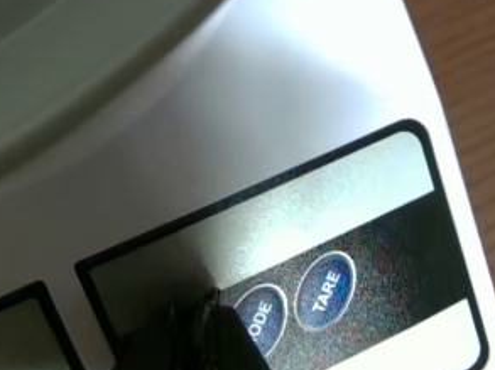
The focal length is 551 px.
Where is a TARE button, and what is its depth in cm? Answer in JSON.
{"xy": [328, 289], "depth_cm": 10.2}
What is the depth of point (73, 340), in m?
0.092
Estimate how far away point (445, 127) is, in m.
0.104
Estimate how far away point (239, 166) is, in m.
0.096
